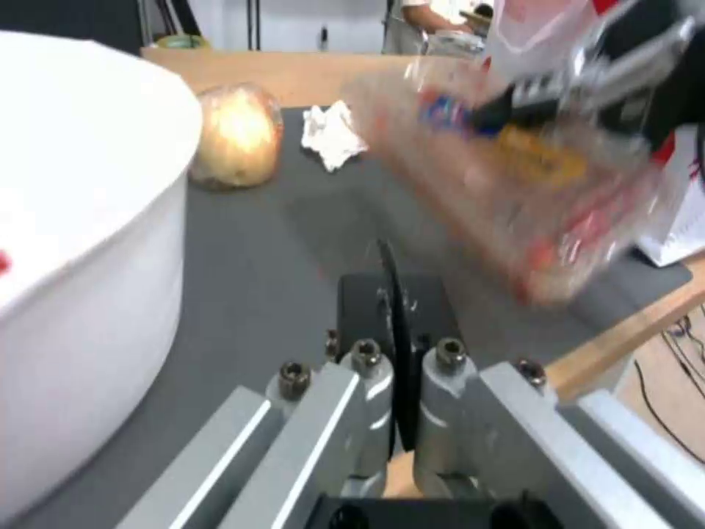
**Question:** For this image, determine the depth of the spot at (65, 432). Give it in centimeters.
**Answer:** About 13.5cm from the camera.

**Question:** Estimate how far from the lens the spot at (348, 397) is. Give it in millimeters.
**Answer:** That's 79mm.

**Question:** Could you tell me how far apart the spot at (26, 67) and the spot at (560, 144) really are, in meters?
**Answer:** They're about 0.321m apart.

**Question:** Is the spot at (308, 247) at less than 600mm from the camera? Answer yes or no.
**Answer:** Yes.

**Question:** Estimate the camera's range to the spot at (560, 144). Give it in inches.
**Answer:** 8.6in or so.

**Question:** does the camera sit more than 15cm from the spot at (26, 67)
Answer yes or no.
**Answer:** Yes.

